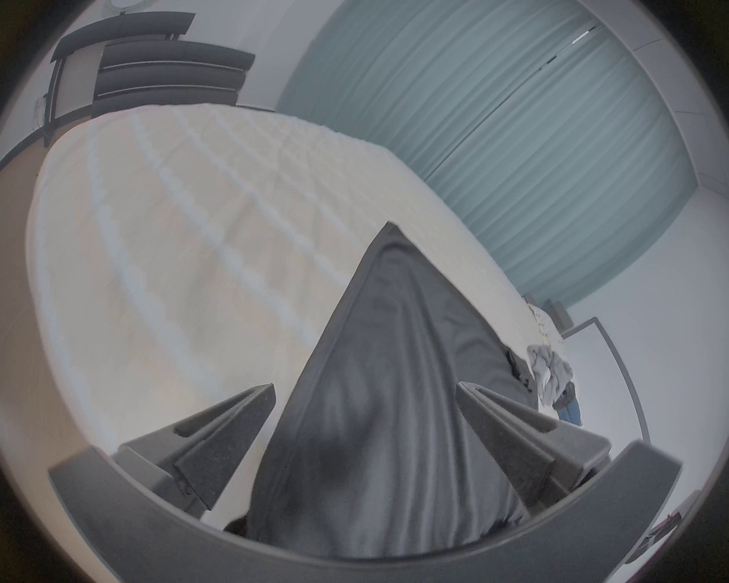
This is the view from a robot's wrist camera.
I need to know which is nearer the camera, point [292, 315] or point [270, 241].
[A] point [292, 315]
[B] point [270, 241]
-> A
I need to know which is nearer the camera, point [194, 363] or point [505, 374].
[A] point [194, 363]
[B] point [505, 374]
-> A
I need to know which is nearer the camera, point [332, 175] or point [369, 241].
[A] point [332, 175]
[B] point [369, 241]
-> B
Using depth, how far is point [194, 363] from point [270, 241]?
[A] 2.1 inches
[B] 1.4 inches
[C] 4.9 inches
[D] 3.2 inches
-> C
